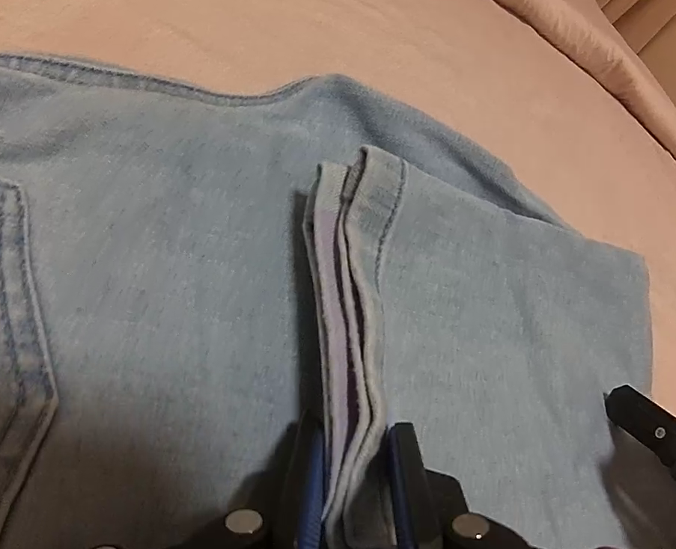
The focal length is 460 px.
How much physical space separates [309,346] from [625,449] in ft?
0.435

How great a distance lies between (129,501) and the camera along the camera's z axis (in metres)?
0.082

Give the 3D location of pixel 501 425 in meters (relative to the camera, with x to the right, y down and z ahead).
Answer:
(0.049, 0.045, 0.127)

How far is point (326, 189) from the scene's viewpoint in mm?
132

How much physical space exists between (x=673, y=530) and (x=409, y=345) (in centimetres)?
14.4

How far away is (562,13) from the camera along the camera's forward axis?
534 millimetres

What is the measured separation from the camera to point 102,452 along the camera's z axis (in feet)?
0.274

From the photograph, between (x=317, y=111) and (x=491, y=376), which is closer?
(x=491, y=376)

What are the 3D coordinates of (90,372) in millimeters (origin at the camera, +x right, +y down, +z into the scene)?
(-55, 20, 90)

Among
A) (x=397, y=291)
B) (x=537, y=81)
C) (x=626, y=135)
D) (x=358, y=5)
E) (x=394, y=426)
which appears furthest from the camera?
(x=626, y=135)

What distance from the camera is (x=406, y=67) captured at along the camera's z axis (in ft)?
0.736

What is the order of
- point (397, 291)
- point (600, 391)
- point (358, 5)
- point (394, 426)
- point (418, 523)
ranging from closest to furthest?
point (418, 523) < point (394, 426) < point (397, 291) < point (600, 391) < point (358, 5)

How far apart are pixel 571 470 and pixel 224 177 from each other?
5.77 inches

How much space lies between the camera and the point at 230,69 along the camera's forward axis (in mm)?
149

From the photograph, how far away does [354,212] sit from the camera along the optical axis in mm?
131

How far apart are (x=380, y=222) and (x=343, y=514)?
0.081 meters

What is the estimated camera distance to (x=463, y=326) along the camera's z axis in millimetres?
135

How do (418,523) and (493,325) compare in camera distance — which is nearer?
(418,523)

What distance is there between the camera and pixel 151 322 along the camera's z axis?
102mm

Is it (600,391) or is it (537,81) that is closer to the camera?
(600,391)

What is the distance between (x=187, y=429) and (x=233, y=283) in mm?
39

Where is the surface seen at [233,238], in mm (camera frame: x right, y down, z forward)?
(-28, -10, 122)

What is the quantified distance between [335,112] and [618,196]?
0.280m
